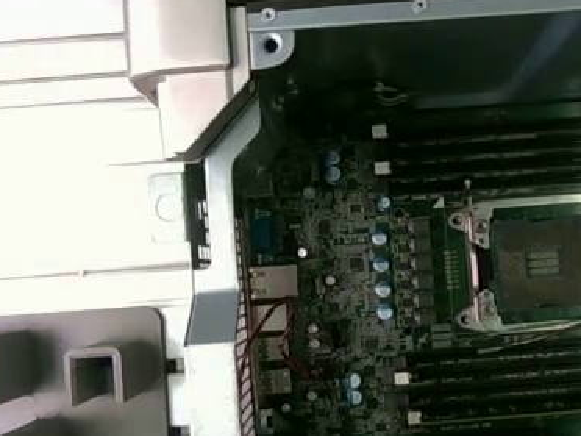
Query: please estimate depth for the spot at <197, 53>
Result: 0.210 m.
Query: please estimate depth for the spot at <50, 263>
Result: 0.384 m.
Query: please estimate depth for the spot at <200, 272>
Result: 0.218 m.
